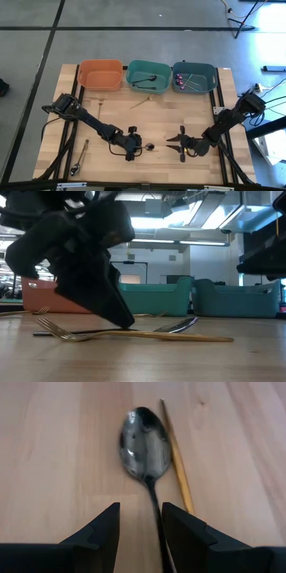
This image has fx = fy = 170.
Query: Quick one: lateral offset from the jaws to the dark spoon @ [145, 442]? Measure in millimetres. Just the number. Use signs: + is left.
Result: -4
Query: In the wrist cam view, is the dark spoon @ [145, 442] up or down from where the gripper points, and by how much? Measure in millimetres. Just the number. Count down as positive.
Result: -38
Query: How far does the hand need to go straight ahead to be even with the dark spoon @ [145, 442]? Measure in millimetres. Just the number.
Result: 26
